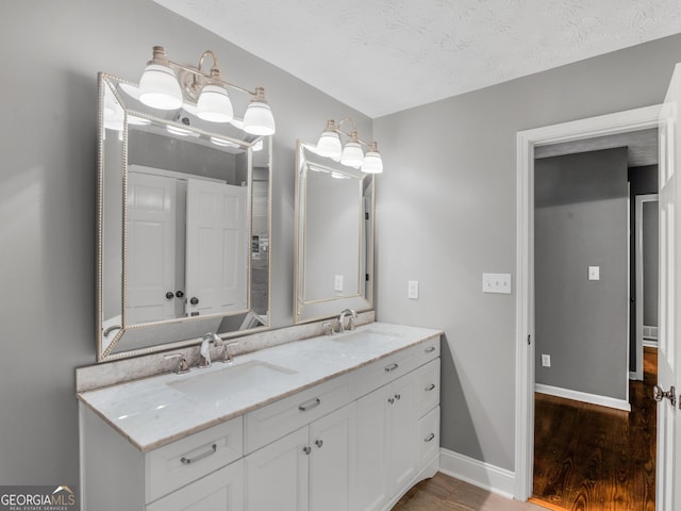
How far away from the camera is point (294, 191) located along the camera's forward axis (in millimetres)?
2135

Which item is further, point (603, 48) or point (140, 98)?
point (603, 48)

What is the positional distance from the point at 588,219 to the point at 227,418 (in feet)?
11.9

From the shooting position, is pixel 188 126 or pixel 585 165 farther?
pixel 585 165

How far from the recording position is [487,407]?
226cm

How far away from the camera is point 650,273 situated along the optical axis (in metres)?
4.96

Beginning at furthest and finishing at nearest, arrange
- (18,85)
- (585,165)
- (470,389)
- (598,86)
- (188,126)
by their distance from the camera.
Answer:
(585,165) → (470,389) → (598,86) → (188,126) → (18,85)

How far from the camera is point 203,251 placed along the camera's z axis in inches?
66.6

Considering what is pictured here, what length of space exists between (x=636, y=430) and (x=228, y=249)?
333 cm

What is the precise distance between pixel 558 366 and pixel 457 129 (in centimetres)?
262

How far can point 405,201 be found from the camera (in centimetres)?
261

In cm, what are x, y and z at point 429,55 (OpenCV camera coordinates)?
(46, -104, 194)

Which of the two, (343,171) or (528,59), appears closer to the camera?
(528,59)

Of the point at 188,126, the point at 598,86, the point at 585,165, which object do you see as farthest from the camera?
the point at 585,165

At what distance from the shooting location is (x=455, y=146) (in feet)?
7.86

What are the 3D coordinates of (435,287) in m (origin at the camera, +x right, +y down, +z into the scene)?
(0.63, 0.21, 2.47)

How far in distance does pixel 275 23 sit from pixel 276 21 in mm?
17

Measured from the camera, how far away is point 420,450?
2.18 meters

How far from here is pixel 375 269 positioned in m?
2.77

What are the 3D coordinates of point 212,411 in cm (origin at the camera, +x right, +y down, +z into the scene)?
(-39, 48, 114)

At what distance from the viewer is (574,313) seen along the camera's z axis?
3.51 m

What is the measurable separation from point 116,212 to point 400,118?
1951 mm

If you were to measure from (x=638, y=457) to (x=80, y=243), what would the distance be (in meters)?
3.44
